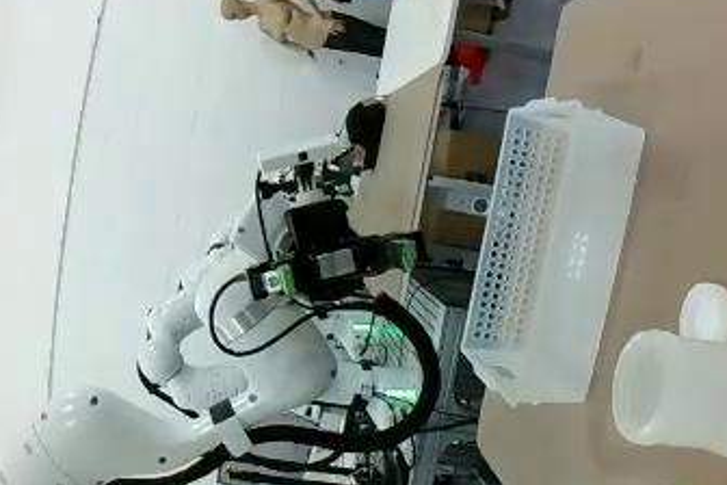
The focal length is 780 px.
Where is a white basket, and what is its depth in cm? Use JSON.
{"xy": [550, 358], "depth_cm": 71.5}
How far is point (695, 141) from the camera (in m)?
0.601
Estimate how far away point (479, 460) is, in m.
2.250
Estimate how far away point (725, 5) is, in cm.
57.0
